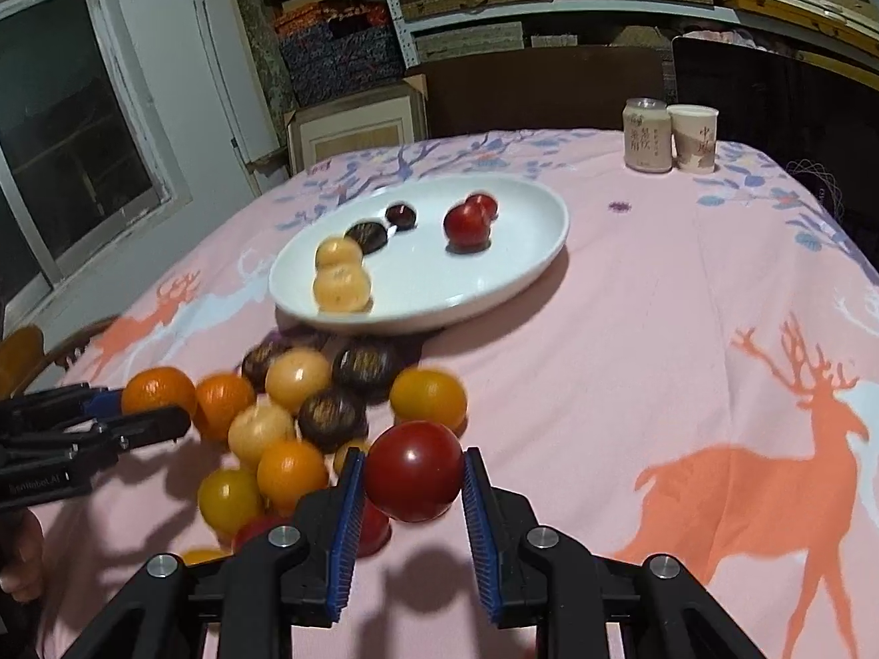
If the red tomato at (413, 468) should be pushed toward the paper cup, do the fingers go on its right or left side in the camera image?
left
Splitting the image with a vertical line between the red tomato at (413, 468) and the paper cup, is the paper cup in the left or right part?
right
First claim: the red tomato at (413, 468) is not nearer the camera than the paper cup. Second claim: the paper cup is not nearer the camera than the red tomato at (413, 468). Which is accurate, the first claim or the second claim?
the second claim
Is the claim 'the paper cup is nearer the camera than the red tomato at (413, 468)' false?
yes
